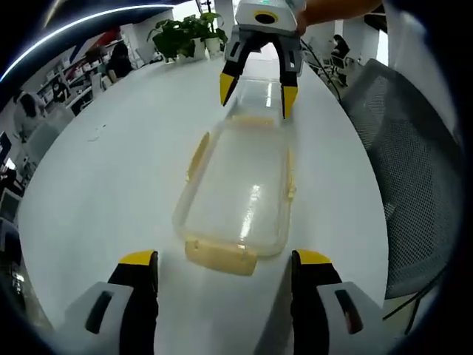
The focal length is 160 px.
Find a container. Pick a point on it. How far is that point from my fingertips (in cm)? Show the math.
Where the fingertips would meet: pixel (228, 239), depth ≈ 12.4 cm
Container: pixel (230, 218), depth ≈ 14.7 cm
Ahead = object depth - fingertip depth = 14.7 - 12.4 = 2.3 cm
Right of the fingertips ≈ 0.2 cm
Down from the fingertips ≈ -1.3 cm
Distance = √(ahead² + right² + down²) = √(2.3² + 0.2² + (-1.3)²) = 2.6 cm
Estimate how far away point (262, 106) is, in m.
0.262
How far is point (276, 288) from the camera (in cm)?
10.5
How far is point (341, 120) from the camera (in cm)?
23.5
